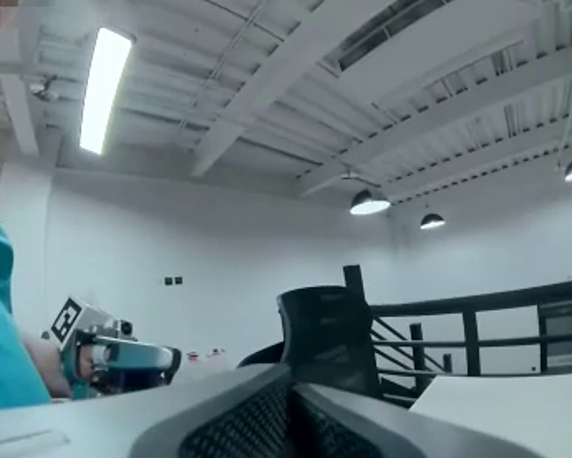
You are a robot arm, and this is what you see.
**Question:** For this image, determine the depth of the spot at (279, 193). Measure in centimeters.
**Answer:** around 399 cm

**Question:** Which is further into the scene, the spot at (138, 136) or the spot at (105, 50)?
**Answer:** the spot at (138, 136)

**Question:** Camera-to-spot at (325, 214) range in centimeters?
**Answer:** around 437 cm

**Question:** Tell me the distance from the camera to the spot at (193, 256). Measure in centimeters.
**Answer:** around 308 cm

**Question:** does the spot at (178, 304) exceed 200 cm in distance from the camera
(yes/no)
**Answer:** yes

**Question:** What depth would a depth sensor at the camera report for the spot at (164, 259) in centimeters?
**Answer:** around 290 cm

